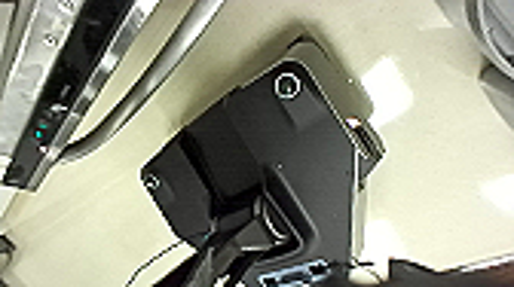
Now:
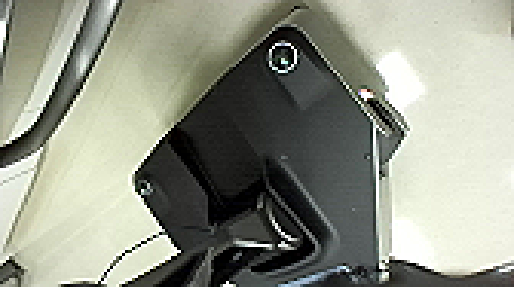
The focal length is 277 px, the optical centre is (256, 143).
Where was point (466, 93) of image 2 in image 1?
[437, 122]
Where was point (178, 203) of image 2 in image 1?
[182, 196]
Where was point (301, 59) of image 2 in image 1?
[302, 90]
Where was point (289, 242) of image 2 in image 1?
[279, 239]
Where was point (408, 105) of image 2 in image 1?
[387, 124]
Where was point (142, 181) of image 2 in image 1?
[149, 175]
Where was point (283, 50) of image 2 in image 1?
[288, 80]
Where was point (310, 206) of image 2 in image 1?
[298, 210]
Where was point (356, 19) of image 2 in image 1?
[351, 50]
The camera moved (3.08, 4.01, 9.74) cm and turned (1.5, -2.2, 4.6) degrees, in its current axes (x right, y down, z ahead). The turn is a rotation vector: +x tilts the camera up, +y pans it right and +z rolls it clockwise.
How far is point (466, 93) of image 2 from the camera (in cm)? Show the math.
In image 1: (437, 122)
Lens distortion: small
Without the rotation = (437, 122) rotated by (-1.5, 2.2, -4.6) degrees = (450, 114)
Shift in y = 114 - 93 = 21 px
Pixels from centre = 114 - 143 = -29 px
Depth = (focal length × move down - pixels from centre × move ahead) / shift = (277 × 4.01 - (-29) × 9.74) / 21 = (1110.77 - (-282.46)) / 21 = 1393.23 / 21 = 66.3 cm
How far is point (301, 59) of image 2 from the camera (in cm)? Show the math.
In image 1: (302, 90)
Lens distortion: small
Without the rotation = (302, 90) rotated by (-1.5, 2.2, -4.6) degrees = (309, 93)
Shift in y = 93 - 59 = 34 px
Pixels from centre = 93 - 143 = -50 px
Depth = (focal length × move down - pixels from centre × move ahead) / shift = (277 × 4.01 - (-50) × 9.74) / 34 = (1110.77 - (-487)) / 34 = 1597.77 / 34 = 47.0 cm
